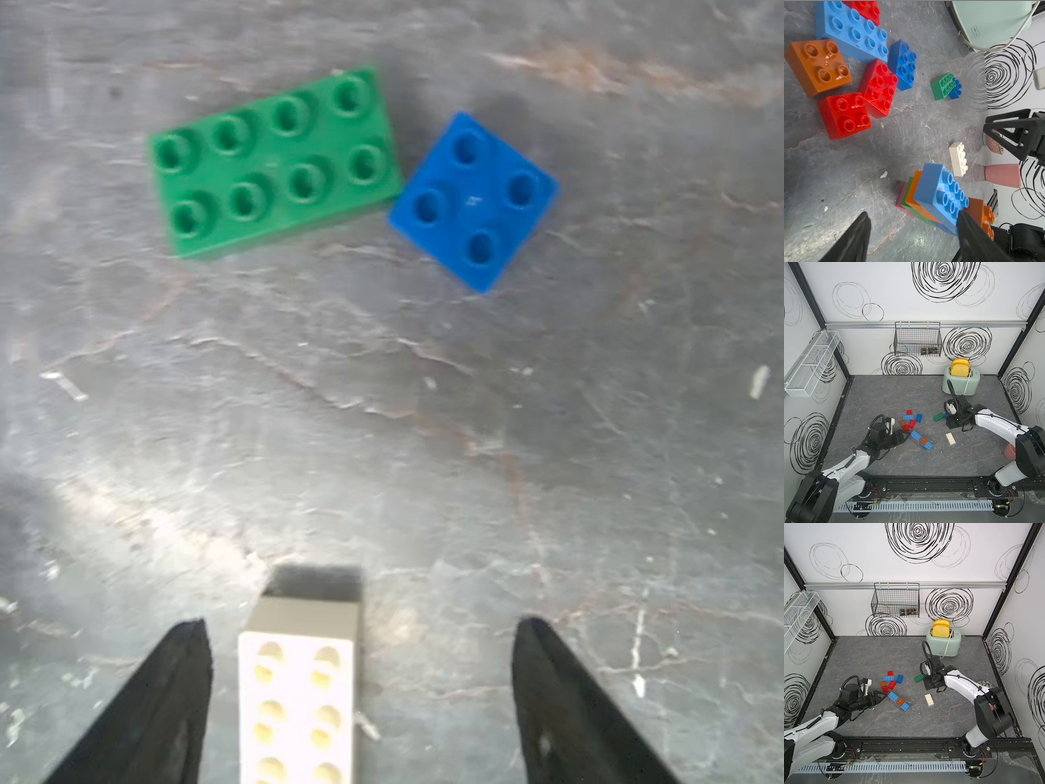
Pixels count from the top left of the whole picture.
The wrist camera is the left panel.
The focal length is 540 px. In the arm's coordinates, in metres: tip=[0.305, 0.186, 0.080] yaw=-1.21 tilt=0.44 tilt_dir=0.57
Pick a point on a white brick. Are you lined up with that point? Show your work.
White brick: at (297, 720)
Spot straight below the gripper: (384, 508)
Offset right in the picture ≈ -0.023 m
Offset up in the picture ≈ -0.050 m
Picture right, in the arm's axes = (cos(yaw), sin(yaw)) = (cos(-1.21), sin(-1.21)) = (0.353, -0.936)
Picture up, in the arm's axes = (-sin(yaw), cos(yaw)) = (0.936, 0.353)
Move = offset right × picture right + offset up × picture up = -0.023 × (0.353, -0.936) + (-0.050) × (0.936, 0.353) = (-0.055, 0.004) m
Goal = tip + move = (0.305, 0.186) + (-0.055, 0.004) = (0.250, 0.190) m
Distance to move = √((-0.055)² + 0.004²) = 0.055 m
Lined up (within 0.02 m)? 0.055 ≥ 0.02, so no
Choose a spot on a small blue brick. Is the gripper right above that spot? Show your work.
Small blue brick: at (474, 200)
Spot straight below the gripper: (384, 508)
Offset right in the picture ≈ 0.023 m
Offset up in the picture ≈ 0.082 m
Picture right, in the arm's axes = (cos(yaw), sin(yaw)) = (cos(-1.21), sin(-1.21)) = (0.353, -0.936)
Picture up, in the arm's axes = (-sin(yaw), cos(yaw)) = (0.936, 0.353)
Move = offset right × picture right + offset up × picture up = 0.023 × (0.353, -0.936) + 0.082 × (0.936, 0.353) = (0.085, 0.007) m
Goal = tip + move = (0.305, 0.186) + (0.085, 0.007) = (0.390, 0.193) m
Distance to move = √(0.085² + 0.007²) = 0.085 m
Lined up (within 0.02 m)? 0.085 ≥ 0.02, so no
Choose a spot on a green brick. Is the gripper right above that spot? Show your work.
Green brick: at (277, 161)
Spot straight below the gripper: (384, 508)
Offset right in the picture ≈ -0.027 m
Offset up in the picture ≈ 0.093 m
Picture right, in the arm's axes = (cos(yaw), sin(yaw)) = (cos(-1.21), sin(-1.21)) = (0.353, -0.936)
Picture up, in the arm's axes = (-sin(yaw), cos(yaw)) = (0.936, 0.353)
Move = offset right × picture right + offset up × picture up = -0.027 × (0.353, -0.936) + 0.093 × (0.936, 0.353) = (0.078, 0.058) m
Goal = tip + move = (0.305, 0.186) + (0.078, 0.058) = (0.383, 0.244) m
Distance to move = √(0.078² + 0.058²) = 0.097 m
Lined up (within 0.02 m)? 0.097 ≥ 0.02, so no
